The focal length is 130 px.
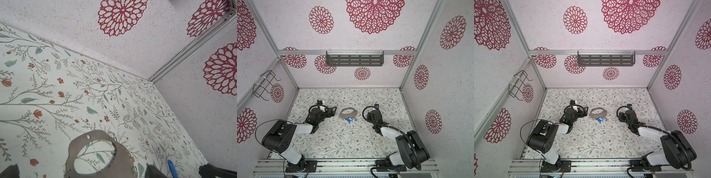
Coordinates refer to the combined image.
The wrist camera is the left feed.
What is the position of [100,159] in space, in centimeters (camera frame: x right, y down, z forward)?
(-3.5, 12.5, 24.7)

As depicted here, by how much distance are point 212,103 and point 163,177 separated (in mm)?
744

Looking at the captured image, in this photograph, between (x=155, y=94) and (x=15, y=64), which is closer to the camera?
(x=15, y=64)

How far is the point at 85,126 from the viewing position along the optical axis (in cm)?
26.8

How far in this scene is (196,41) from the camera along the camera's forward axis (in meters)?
0.779

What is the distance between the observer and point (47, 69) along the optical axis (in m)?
0.286

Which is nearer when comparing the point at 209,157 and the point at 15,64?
the point at 15,64

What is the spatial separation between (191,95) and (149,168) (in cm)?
75.3

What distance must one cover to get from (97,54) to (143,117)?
285 mm

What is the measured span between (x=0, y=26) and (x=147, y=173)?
379 millimetres

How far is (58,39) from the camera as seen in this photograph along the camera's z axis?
1.357 feet

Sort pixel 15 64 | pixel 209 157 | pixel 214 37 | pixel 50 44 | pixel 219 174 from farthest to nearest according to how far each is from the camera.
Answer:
pixel 214 37
pixel 209 157
pixel 50 44
pixel 219 174
pixel 15 64

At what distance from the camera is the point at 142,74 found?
2.685ft

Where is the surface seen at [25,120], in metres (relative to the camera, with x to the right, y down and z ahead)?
(-0.146, 0.047, 0.180)

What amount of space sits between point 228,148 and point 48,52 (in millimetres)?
765

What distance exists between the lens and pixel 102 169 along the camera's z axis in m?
0.238

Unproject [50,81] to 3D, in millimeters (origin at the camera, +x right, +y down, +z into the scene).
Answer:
(-149, -17, 270)

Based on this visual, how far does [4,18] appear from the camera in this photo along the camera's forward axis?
0.955 ft

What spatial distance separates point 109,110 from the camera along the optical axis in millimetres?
364

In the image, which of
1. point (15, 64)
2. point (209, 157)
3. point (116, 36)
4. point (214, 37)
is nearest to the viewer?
point (15, 64)

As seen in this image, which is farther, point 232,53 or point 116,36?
point 232,53

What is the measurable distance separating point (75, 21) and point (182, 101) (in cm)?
64.5

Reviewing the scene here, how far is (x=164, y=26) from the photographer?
2.032ft
